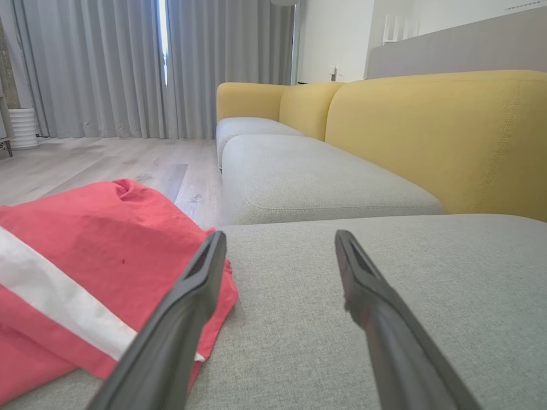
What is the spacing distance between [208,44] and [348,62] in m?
1.906

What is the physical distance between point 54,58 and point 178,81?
124.9 centimetres

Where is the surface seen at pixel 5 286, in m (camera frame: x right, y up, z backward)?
(-0.187, -0.057, -0.188)

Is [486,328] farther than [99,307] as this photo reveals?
Yes

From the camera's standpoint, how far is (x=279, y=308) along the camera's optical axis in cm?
25.5

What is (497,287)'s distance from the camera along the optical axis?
0.980 ft

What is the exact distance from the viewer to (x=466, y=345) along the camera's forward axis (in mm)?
223

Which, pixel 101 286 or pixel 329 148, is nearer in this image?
pixel 101 286

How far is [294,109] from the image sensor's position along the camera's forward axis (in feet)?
7.287

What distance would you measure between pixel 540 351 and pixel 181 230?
332 millimetres

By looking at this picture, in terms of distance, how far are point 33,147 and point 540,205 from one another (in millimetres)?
3536

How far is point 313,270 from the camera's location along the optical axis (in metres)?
0.316

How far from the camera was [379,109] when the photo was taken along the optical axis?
3.703 feet

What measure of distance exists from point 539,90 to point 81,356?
0.946m

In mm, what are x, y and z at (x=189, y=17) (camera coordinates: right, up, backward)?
(-909, 2035, -3069)

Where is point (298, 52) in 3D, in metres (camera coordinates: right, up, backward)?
(0.279, 1.708, -3.172)

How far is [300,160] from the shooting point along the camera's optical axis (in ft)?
3.065

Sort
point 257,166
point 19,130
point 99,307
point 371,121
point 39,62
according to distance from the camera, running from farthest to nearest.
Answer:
point 39,62, point 19,130, point 371,121, point 257,166, point 99,307

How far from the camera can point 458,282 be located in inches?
11.87

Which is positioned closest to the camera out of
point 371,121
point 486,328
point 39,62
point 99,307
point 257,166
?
point 99,307

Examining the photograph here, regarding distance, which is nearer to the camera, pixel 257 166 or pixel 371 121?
pixel 257 166

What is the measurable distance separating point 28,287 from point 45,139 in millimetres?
3714

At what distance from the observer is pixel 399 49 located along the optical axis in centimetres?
148.9
